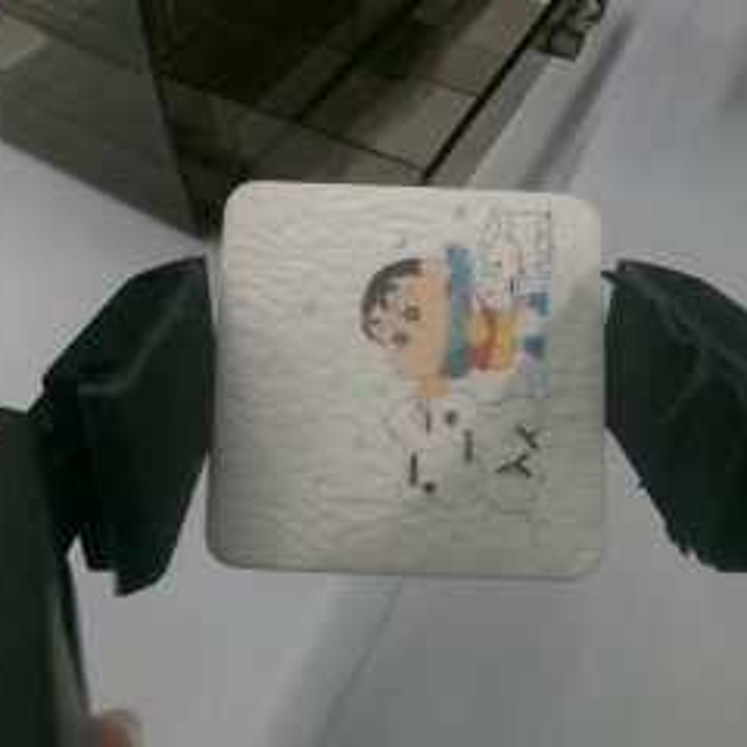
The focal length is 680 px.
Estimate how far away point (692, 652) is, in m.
0.180
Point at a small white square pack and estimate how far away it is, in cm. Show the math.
Location: (412, 443)
Edge pixels: (219, 375), (602, 387)
Apparent size = √((602 - 219)² + (387 - 375)²) = 383 px
Real size ≈ 5.3 cm
Depth = focal length × real size / apparent size = 680 × 5.3 / 383 = 9.4 cm
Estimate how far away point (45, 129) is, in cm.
24.8
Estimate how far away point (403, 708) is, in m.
0.171
